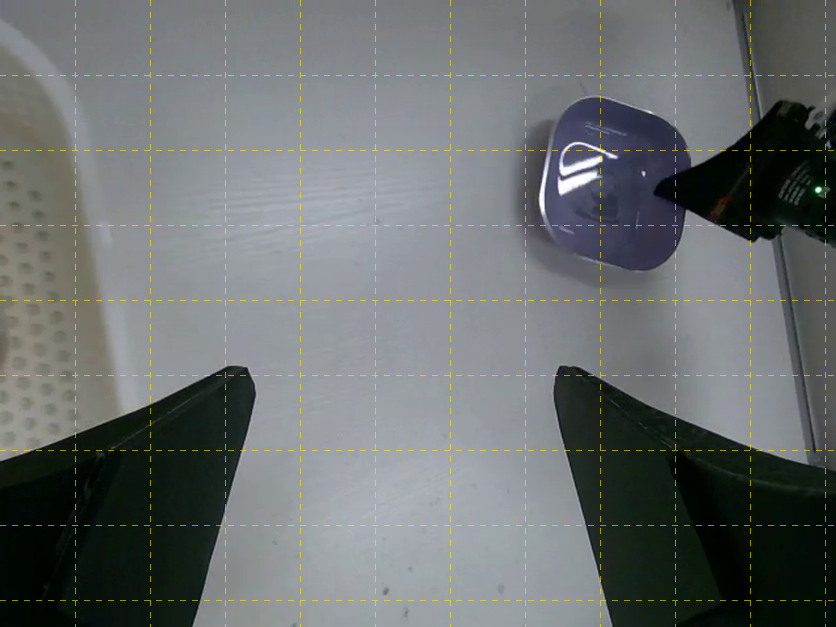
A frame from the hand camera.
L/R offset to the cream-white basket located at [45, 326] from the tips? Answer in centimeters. Left: 21.2cm
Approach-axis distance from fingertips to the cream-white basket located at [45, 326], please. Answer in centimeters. About 10.2cm
